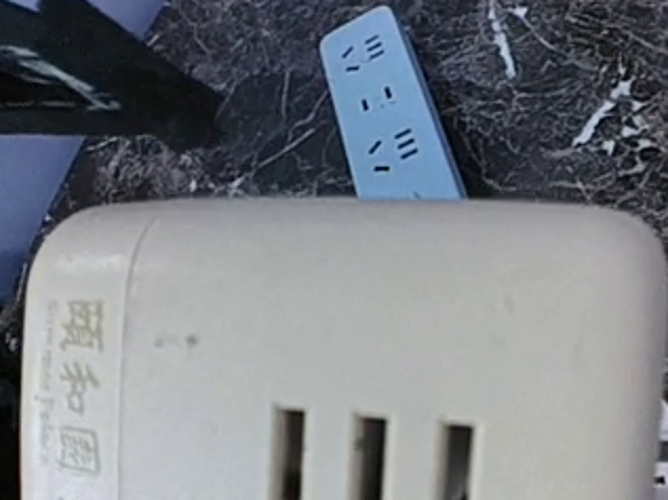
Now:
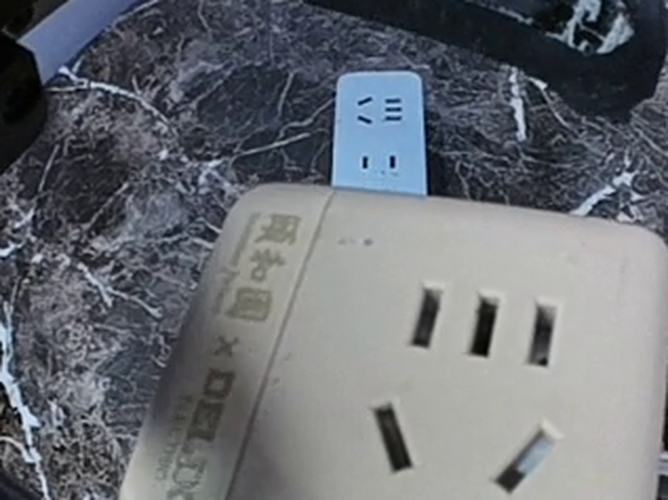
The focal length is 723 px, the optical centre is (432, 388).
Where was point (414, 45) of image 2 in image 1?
[392, 9]
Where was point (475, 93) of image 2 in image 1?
[458, 42]
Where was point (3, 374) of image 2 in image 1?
hidden
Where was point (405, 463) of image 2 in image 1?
moved
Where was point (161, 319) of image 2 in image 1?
hidden
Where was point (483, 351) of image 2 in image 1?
moved
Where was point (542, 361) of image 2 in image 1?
moved
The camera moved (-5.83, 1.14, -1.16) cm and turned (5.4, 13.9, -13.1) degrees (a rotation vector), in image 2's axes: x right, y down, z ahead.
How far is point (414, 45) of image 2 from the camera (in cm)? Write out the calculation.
Match in image 1: (392, 9)
Lens distortion: too large to triangulate
Depth: about 39.6 cm
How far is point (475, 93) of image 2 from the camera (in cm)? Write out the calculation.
Match in image 1: (458, 42)
Lens distortion: too large to triangulate
Depth: about 37.1 cm
